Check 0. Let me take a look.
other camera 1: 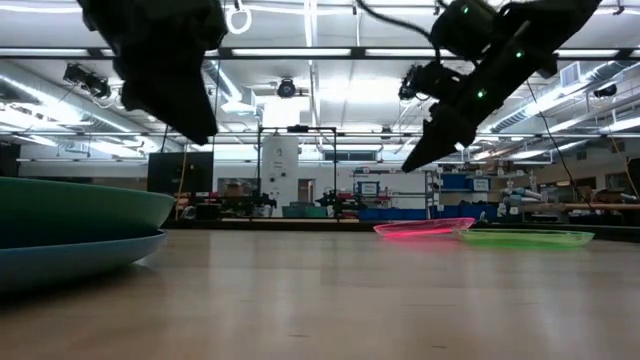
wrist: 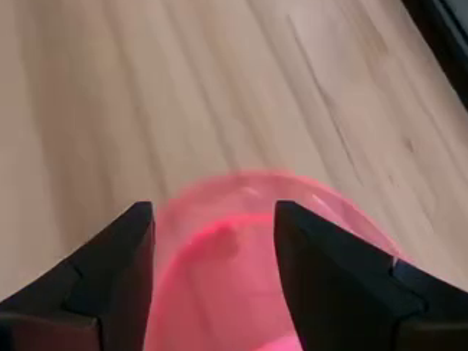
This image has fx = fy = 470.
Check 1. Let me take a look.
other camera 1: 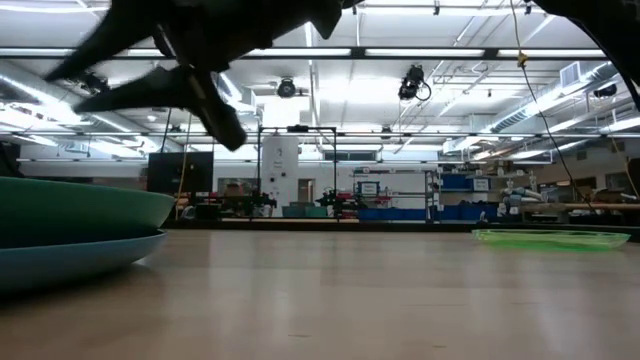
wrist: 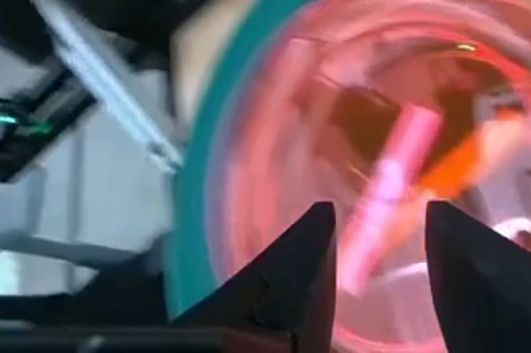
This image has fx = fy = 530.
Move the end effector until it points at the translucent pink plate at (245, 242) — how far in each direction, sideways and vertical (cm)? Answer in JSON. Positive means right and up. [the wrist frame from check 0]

{"right_cm": 2.2, "up_cm": -6.9}

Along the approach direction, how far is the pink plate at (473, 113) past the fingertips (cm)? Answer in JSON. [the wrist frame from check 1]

{"value_cm": 7.5}

